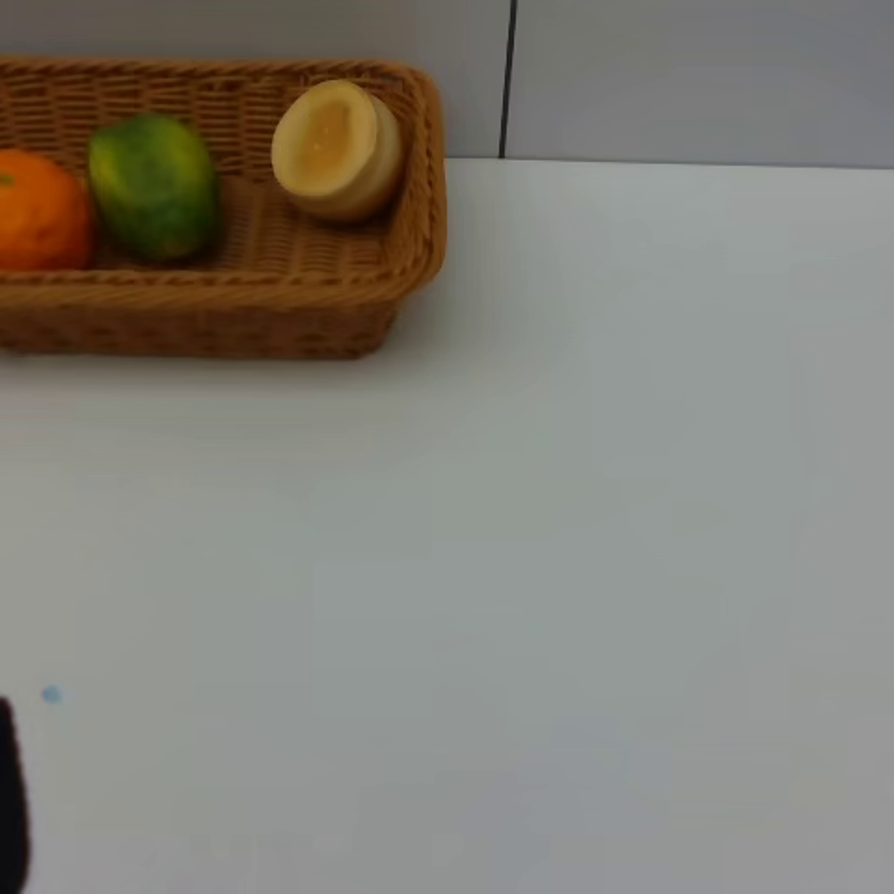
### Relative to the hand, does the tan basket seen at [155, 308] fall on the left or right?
Left

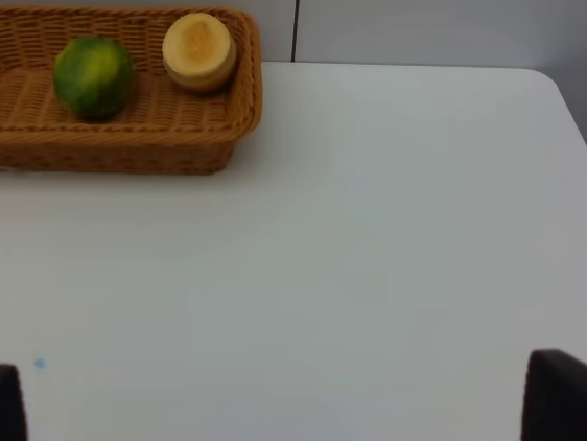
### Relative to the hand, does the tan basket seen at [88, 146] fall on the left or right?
Left

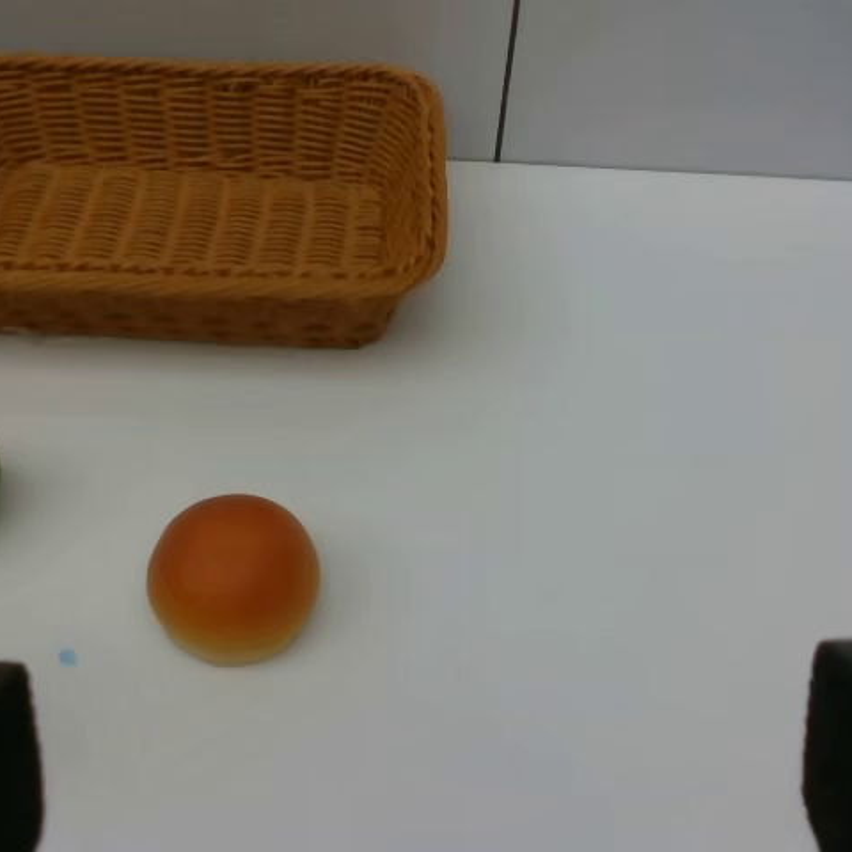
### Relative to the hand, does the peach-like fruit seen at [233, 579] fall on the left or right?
Left

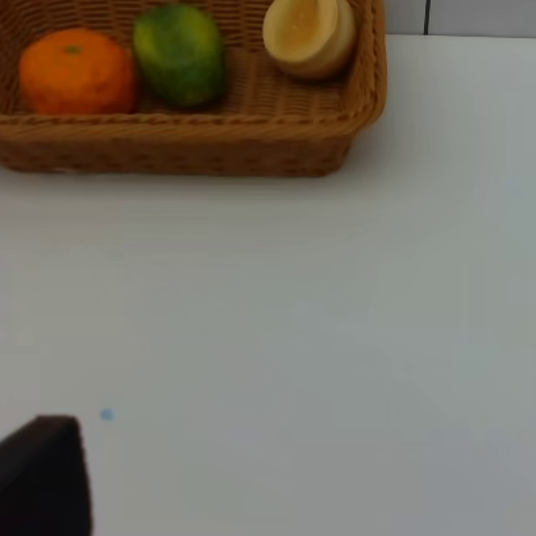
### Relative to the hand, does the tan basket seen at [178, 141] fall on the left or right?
Left

